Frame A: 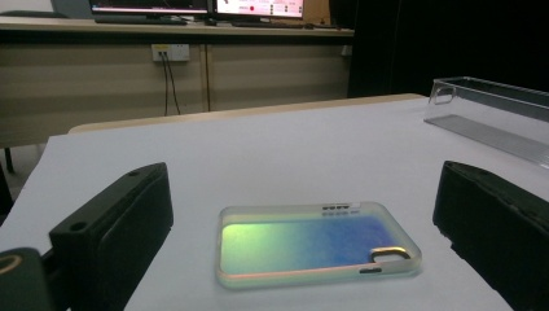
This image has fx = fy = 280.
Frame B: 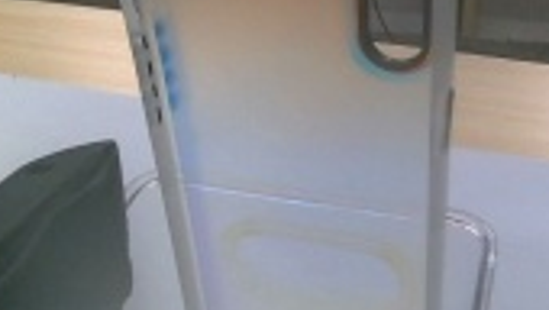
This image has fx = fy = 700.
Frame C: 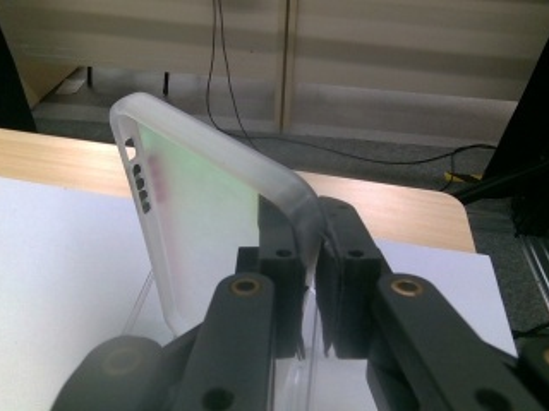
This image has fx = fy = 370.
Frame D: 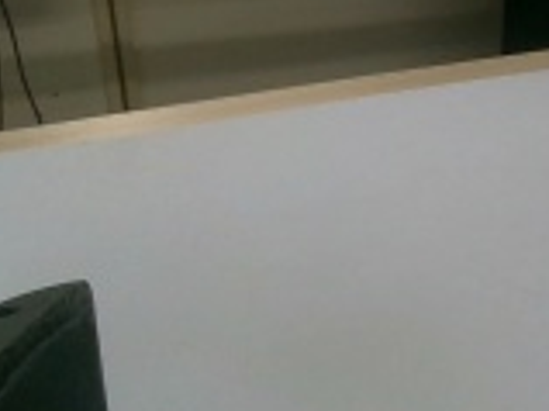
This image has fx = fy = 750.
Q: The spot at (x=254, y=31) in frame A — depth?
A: 142.9 centimeters
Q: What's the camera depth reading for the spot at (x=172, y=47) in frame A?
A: 134.0 centimeters
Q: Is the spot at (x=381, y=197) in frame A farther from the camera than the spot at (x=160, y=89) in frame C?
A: no
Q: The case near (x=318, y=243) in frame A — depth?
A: 22.2 centimeters
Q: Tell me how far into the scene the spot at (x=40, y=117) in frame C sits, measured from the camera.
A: 170.5 centimeters
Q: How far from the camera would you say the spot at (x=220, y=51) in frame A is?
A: 147.6 centimeters
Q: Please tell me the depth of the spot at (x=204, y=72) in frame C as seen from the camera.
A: 142.0 centimeters
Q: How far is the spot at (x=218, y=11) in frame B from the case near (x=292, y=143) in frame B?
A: 3.8 centimeters
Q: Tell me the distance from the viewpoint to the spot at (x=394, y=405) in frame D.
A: 22.9 centimeters
